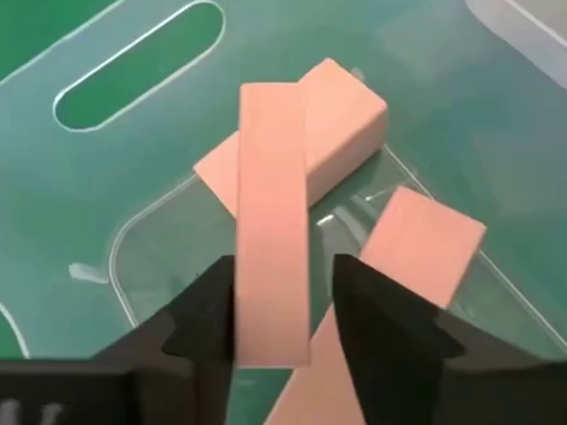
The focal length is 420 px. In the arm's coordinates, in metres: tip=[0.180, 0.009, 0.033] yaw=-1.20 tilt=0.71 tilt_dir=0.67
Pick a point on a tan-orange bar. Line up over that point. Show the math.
Tan-orange bar: pixel (271, 210)
Spot straight below the gripper: (283, 271)
Gap right in the picture ≈ 0.000 m
Gap up in the picture ≈ 0.011 m
Picture right, in the arm's axes = (cos(yaw), sin(yaw)) = (cos(-1.20), sin(-1.20)) = (0.362, -0.932)
Picture up, in the arm's axes = (-sin(yaw), cos(yaw)) = (0.932, 0.362)
Move = gap right × picture right + gap up × picture up = 0.000 × (0.362, -0.932) + 0.011 × (0.932, 0.362) = (0.010, 0.004) m
Target = tip + move = (0.180, 0.009) + (0.010, 0.004) = (0.190, 0.013) m
Distance to move = √(0.010² + 0.004²) = 0.011 m
Lined up before moving (within 0.02 m)? 0.011 < 0.02, so yes
